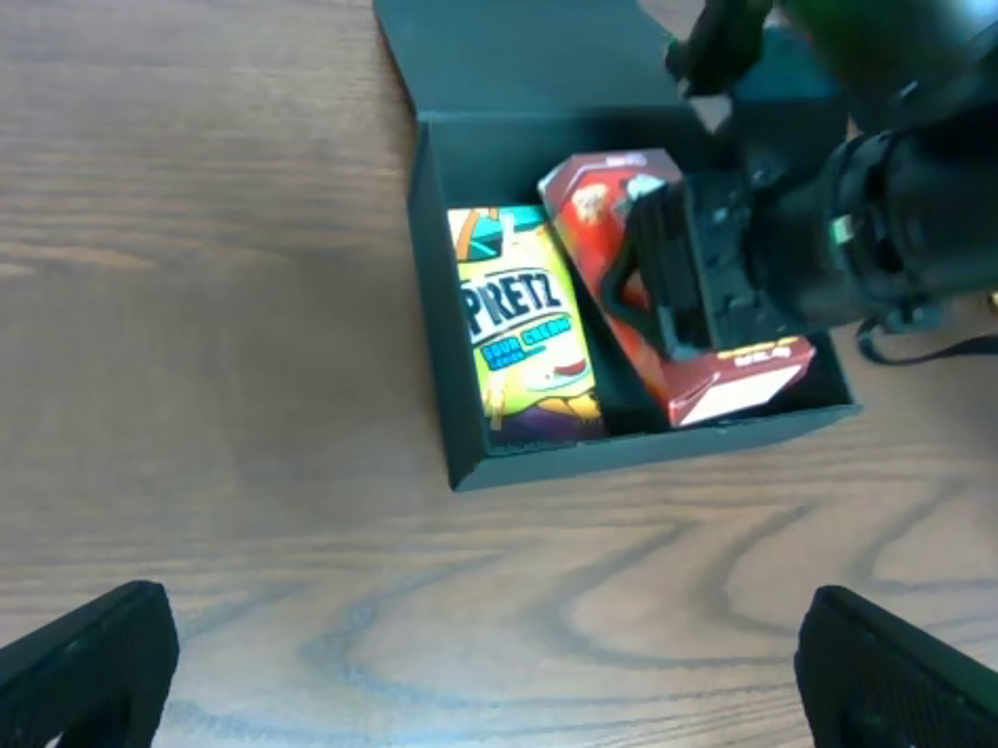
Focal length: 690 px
### fingertips—the red biscuit box at column 601, row 209 distance (mm)? Just the number.
287

